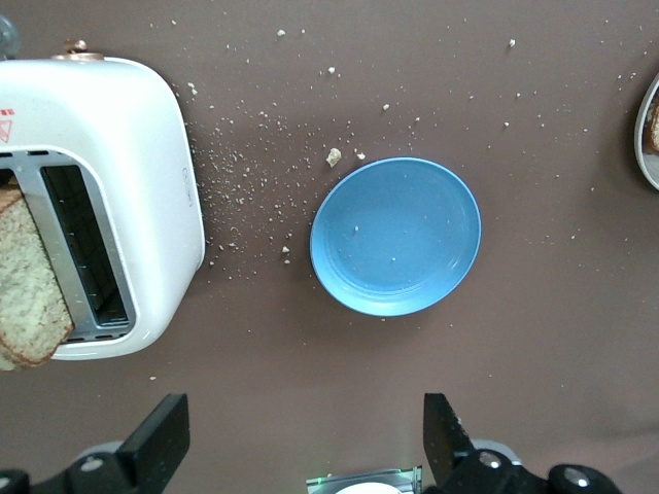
Operator: how wide would u say the blue plate is
(Unit: centimeters)
Robot: 20
Operator: ok so the toaster and the blue plate, which one is further away from the camera in this shot
Robot: blue plate
Operator: how far between the bread slice at (x=35, y=319) and the toaster at (x=95, y=149)
(Unit: centimeters)
Robot: 12
